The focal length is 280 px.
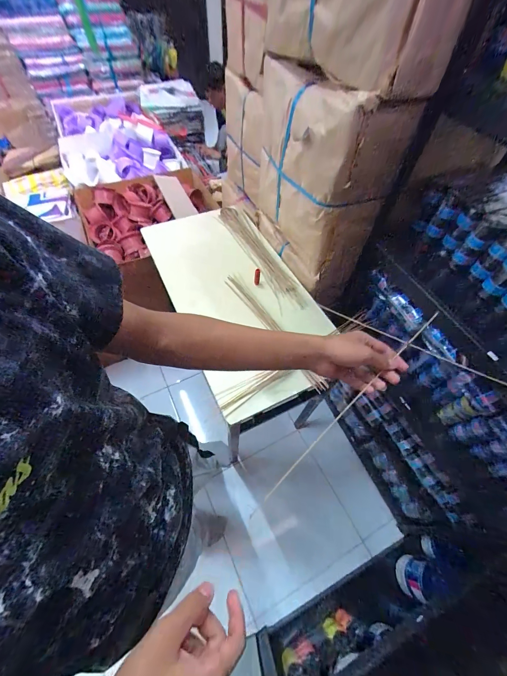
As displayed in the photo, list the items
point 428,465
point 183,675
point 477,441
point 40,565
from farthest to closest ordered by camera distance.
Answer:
point 428,465 > point 477,441 > point 183,675 > point 40,565

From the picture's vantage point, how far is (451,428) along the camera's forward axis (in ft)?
2.690

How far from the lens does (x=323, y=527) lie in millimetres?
1243

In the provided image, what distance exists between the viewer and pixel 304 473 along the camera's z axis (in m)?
1.420

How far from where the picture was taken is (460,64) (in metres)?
0.457

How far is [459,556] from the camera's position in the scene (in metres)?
0.893

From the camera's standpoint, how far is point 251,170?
1.041 meters

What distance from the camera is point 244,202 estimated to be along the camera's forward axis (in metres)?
1.184

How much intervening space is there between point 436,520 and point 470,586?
22.7 cm

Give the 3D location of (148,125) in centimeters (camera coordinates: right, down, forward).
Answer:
(-68.8, -139.1, 180.8)

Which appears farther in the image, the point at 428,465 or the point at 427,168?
the point at 428,465

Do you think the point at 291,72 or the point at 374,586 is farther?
the point at 374,586

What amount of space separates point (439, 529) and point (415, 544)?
106 mm

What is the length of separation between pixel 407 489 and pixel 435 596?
13.10 inches

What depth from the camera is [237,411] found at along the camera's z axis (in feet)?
2.187

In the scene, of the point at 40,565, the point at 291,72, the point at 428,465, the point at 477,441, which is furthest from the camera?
the point at 428,465

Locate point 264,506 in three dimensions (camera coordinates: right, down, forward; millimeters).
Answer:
(54, 852, 1400)

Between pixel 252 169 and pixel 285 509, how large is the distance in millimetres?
1514

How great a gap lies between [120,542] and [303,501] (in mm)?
1274

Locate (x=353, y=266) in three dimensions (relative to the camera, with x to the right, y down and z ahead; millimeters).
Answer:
(294, -211, 816)

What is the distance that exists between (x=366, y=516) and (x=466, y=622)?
45.6 centimetres

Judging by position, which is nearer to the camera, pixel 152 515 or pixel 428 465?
pixel 152 515

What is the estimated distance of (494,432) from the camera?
2.316 feet
